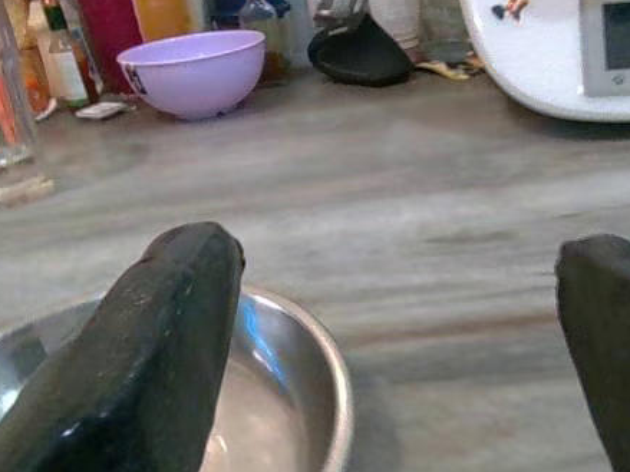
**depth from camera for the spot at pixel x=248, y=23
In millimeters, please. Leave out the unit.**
608

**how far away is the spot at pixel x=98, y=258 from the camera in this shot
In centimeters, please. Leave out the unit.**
33.7

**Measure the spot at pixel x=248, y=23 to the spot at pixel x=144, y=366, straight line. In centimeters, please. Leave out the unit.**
59.6

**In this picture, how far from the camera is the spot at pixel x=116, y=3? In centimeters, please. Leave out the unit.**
62.1

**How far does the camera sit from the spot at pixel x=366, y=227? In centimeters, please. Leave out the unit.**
32.4

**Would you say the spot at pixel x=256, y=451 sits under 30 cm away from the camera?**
Yep.

